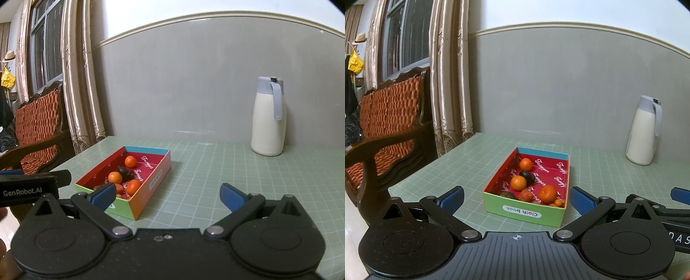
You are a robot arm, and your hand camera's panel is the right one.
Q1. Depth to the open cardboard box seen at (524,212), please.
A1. Estimated at 29.1 cm.

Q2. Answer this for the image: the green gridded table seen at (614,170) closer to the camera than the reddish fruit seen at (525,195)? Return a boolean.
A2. False

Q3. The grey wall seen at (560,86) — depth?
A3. I'd estimate 63.2 cm.

